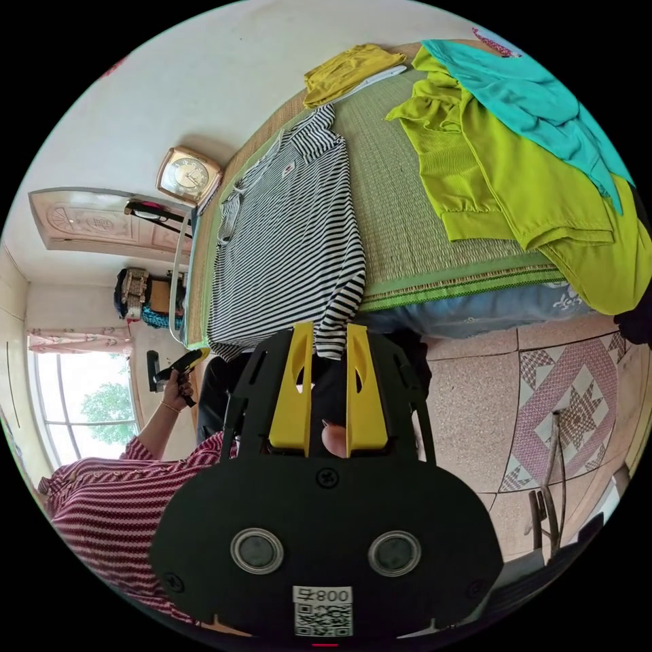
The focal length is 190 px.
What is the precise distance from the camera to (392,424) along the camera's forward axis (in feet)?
0.208

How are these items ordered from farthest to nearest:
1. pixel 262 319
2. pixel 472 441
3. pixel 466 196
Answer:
1. pixel 472 441
2. pixel 262 319
3. pixel 466 196

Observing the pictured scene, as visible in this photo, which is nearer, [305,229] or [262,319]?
[305,229]

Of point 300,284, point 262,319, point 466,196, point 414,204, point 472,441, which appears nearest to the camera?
point 466,196

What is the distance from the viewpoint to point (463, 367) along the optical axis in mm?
554

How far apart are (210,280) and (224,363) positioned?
0.328 meters

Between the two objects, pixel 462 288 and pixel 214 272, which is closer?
pixel 462 288

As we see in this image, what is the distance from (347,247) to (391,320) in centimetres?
11.1

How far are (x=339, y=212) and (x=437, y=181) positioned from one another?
0.140 metres

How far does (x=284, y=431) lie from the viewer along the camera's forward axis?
0.062 m

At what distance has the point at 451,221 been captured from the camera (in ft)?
0.491

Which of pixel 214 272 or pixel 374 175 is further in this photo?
pixel 214 272

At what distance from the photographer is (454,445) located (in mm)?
544

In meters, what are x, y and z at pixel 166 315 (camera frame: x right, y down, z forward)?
(-1.875, -0.171, 1.712)

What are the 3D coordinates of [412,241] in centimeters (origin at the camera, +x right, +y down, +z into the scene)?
(9.6, -10.1, 19.1)

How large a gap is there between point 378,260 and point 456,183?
137mm

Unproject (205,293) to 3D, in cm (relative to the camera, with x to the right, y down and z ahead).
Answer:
(-47.9, -14.2, 64.1)

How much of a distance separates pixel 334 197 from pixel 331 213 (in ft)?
0.100

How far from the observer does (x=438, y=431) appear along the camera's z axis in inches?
23.27

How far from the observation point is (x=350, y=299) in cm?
21.8

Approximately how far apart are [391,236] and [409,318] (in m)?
0.103

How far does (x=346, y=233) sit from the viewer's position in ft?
0.792

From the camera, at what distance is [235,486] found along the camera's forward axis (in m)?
0.039
